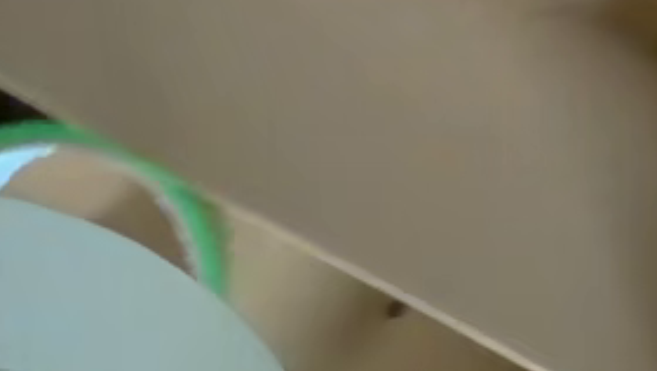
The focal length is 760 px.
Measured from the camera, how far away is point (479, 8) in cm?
22.6

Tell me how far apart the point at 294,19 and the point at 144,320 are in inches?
5.03

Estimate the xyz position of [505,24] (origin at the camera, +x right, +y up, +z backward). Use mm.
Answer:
(51, 47, -226)

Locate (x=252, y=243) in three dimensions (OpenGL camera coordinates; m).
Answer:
(-0.025, -0.019, -0.249)

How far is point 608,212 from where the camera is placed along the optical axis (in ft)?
0.636

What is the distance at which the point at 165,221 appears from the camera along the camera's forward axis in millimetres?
245

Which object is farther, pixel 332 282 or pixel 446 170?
pixel 332 282

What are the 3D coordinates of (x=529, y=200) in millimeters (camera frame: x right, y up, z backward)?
(48, -4, -185)

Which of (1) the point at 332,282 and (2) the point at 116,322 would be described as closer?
(2) the point at 116,322

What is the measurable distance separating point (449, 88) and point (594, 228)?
50mm

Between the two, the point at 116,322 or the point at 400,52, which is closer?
the point at 116,322

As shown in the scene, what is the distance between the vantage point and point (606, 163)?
20.5 cm

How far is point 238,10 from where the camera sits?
183 millimetres

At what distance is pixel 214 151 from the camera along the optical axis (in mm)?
156

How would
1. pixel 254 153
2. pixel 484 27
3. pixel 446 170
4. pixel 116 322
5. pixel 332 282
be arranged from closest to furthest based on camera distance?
1. pixel 116 322
2. pixel 254 153
3. pixel 446 170
4. pixel 484 27
5. pixel 332 282

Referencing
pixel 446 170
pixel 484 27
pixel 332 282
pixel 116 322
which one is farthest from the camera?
pixel 332 282

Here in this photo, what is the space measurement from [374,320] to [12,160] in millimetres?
124

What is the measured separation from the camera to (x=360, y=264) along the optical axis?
15.3cm

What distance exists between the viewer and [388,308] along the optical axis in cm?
25.3

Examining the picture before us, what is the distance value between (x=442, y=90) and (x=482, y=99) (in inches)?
0.45

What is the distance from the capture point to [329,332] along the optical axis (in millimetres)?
253

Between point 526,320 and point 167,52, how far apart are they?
9.6 centimetres

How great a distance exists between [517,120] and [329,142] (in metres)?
0.058
